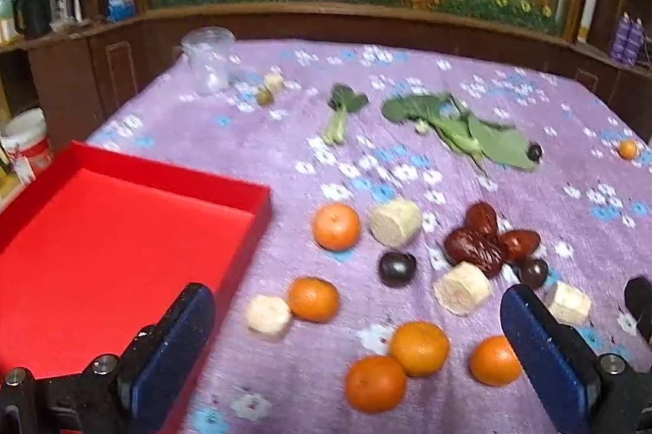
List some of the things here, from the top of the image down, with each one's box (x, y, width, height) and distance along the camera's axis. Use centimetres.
1. purple bottle: [609, 13, 23, 48]; 115.2 cm
2. purple bottle: [622, 19, 23, 47]; 113.2 cm
3. clear plastic jar: [180, 27, 55, 68]; 45.4 cm
4. green leafy vegetable: [320, 84, 49, 62]; 47.7 cm
5. green leafy vegetable: [381, 92, 156, 79]; 43.0 cm
6. dried red date: [464, 201, 34, 41]; 28.9 cm
7. dried red date: [444, 227, 60, 50]; 26.0 cm
8. dried red date: [499, 230, 42, 34]; 26.4 cm
9. dark purple round fruit: [378, 252, 39, 35]; 24.7 cm
10. dark purple round fruit: [519, 259, 30, 31]; 24.6 cm

